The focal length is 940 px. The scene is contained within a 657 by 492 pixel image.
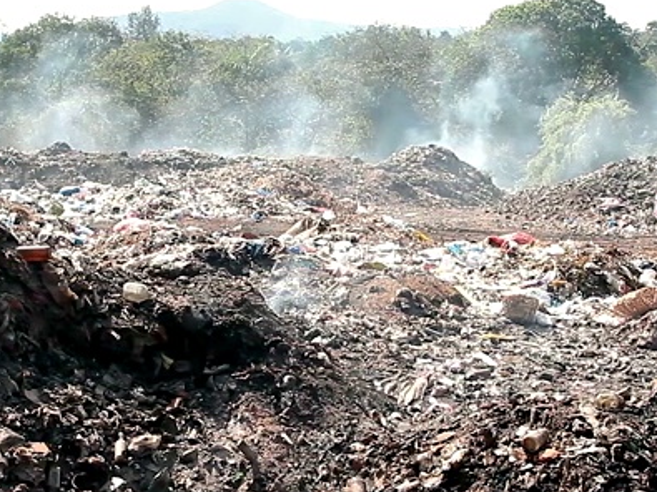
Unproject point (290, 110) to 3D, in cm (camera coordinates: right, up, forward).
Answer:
(-105, 371, 2562)

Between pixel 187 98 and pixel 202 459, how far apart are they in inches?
820

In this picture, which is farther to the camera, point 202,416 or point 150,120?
point 150,120

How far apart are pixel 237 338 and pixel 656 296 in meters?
3.61

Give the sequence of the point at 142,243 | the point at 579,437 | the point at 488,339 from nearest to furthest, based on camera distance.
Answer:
the point at 579,437 → the point at 488,339 → the point at 142,243

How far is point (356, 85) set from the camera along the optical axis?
82.3 ft

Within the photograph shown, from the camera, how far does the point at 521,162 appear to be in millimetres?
24304

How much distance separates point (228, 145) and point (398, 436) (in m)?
20.0

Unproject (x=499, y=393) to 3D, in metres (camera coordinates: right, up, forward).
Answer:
(1.01, -0.87, 5.57)

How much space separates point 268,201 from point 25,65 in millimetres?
16351

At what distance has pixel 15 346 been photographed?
467cm

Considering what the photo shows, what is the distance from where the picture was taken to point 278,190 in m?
13.3

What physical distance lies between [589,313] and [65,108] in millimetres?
17915

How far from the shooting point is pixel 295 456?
4.70 meters

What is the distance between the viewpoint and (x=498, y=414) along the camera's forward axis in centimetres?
429

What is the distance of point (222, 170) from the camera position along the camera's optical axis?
15.0 m

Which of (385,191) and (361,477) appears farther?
(385,191)

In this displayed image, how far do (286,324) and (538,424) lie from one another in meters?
2.33

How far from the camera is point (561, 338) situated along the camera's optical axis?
22.5 feet

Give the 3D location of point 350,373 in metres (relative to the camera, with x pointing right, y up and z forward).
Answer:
(0.13, -0.78, 5.75)

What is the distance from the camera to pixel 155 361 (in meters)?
5.23

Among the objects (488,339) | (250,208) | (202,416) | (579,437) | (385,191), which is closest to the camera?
(579,437)
